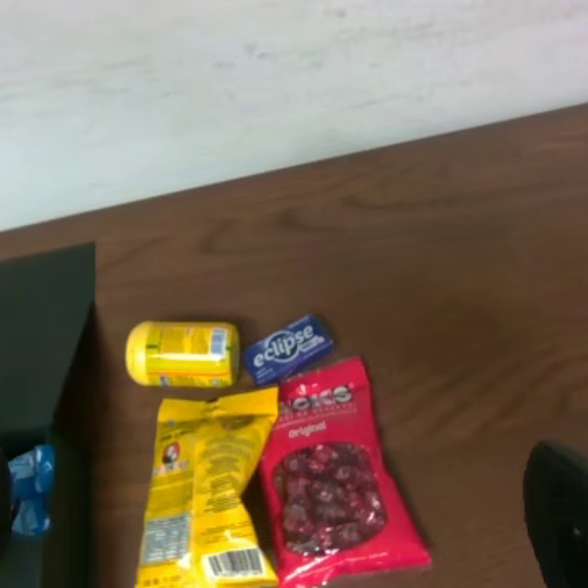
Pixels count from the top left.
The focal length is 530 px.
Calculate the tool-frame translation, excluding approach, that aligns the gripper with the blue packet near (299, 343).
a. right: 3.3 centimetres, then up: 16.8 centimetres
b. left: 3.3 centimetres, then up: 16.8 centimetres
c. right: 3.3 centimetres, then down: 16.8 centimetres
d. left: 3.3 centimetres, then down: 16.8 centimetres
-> c
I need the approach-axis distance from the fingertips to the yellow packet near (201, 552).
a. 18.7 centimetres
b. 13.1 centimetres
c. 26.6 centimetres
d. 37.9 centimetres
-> a
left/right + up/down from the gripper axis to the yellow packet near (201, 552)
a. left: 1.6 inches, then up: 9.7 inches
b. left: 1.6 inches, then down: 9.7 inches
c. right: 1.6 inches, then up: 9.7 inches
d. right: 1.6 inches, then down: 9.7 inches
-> b
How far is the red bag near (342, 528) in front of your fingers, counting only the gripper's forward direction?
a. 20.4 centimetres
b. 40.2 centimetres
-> a
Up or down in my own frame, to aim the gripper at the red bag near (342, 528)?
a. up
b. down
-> b
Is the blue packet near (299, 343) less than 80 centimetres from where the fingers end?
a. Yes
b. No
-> a
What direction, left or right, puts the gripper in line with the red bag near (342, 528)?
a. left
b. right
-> b
